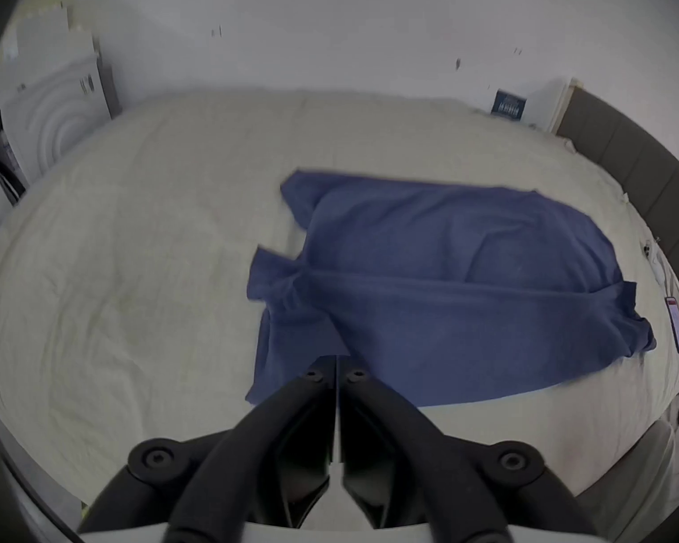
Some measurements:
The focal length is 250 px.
Input: How long would a straight line from the surface at (484, 271) to the surface at (247, 305) be (centimetres)?
Output: About 28.2cm, straight-line.
Input: In terms of depth, which comes first from the camera: the surface at (545, 136) or the surface at (393, 375)?
Output: I'd say the surface at (393, 375).
Input: camera to the surface at (247, 305) distance pls
Answer in centimetres.
Output: Somewhere near 24.6cm.
Input: what depth is the surface at (231, 239) at
Answer in centimetres.
Output: Maybe 29.3cm.
